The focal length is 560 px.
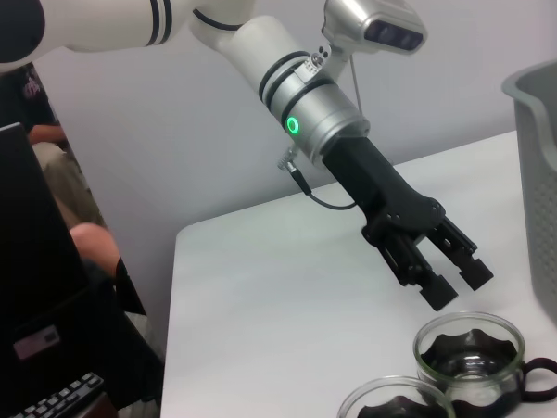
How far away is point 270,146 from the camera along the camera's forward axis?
0.821 m

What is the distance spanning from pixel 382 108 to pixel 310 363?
0.443m

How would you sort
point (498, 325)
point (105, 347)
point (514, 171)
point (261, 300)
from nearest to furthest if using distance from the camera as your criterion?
point (498, 325), point (261, 300), point (514, 171), point (105, 347)

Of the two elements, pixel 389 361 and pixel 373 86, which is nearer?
pixel 389 361

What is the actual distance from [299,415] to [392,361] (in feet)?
0.294

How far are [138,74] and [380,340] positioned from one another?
0.486m

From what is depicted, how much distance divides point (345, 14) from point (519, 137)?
15.9 cm

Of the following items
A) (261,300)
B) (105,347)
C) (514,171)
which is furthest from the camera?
(105,347)

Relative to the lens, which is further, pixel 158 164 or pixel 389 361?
pixel 158 164

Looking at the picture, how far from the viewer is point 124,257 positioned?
88.6 cm

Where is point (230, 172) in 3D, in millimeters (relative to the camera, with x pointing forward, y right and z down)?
(834, -72, -54)

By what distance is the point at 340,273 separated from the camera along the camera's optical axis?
1.977 feet

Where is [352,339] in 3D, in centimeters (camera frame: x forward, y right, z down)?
(50.6, 6.7, 11.8)

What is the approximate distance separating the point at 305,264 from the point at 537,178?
295 millimetres

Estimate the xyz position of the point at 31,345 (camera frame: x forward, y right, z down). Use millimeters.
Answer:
(729, -316, 174)

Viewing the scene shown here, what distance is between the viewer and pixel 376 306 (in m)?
0.538

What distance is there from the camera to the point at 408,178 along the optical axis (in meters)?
0.755

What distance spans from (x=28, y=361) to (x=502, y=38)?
77.0 centimetres

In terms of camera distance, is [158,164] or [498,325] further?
[158,164]

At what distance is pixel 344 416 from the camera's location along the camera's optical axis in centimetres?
40.2

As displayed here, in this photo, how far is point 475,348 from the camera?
1.414 feet

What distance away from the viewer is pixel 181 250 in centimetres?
75.6

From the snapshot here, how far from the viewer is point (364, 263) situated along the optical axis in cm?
60.6
